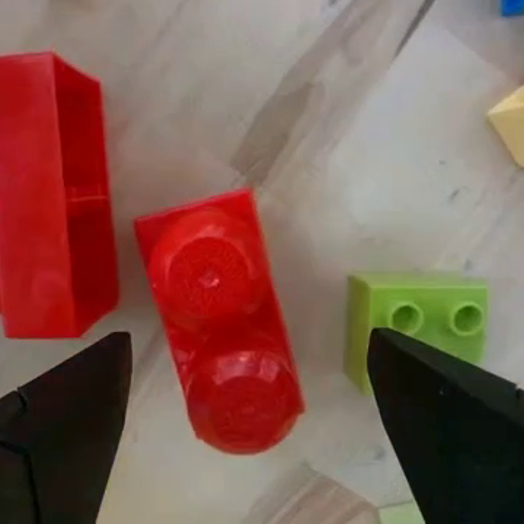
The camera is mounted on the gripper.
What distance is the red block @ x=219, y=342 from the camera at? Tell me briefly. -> Roughly 0.114 m.
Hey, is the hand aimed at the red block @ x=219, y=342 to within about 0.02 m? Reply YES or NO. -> YES
